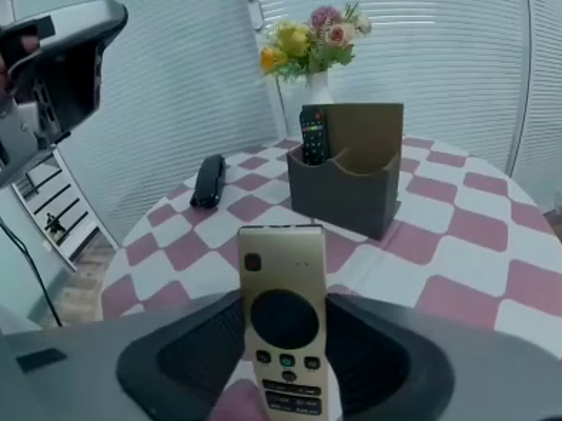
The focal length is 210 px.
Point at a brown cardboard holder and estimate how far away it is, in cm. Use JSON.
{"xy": [350, 191], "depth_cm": 27.5}
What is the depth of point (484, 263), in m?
0.20
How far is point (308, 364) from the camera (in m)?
0.09
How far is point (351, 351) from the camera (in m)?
0.07
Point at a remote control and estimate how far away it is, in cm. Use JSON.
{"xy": [283, 260], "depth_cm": 9.3}
